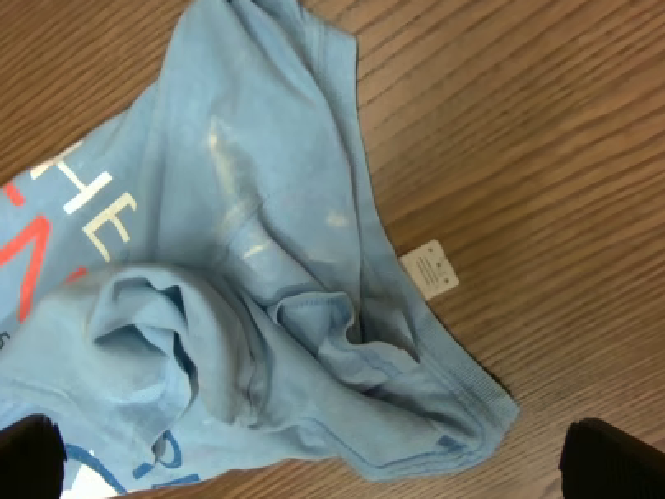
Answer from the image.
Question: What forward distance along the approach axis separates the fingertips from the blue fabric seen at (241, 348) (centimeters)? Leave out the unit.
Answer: 12.6

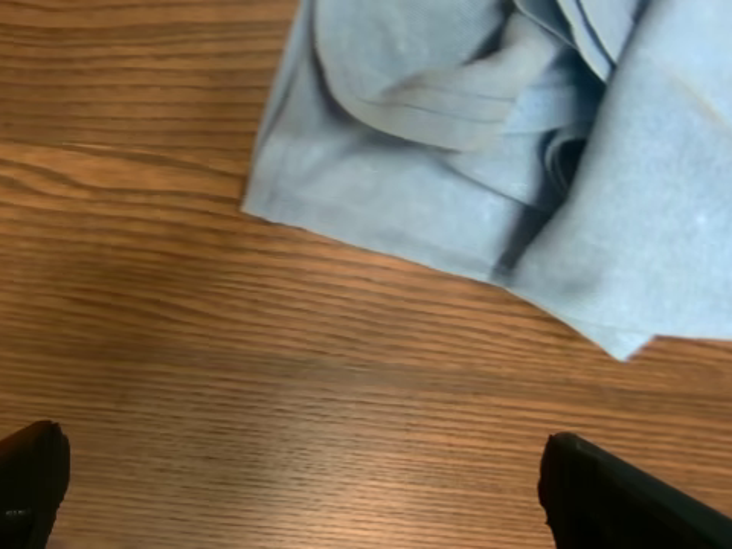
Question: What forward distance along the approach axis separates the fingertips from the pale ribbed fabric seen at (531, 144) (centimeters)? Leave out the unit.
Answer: 11.4

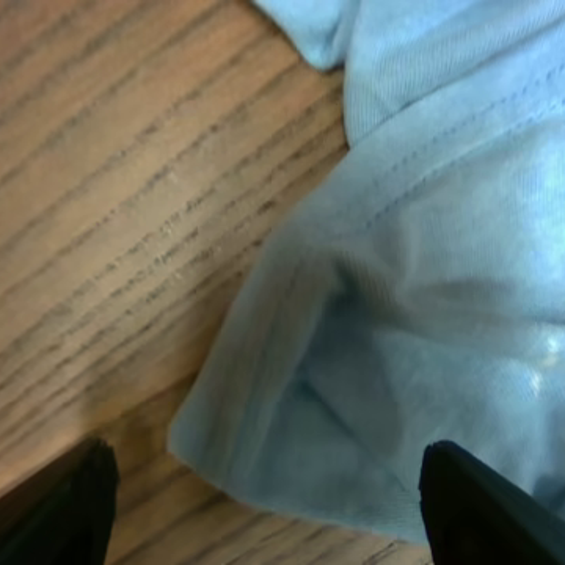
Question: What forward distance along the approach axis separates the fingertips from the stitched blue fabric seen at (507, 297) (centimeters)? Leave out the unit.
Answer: 2.8

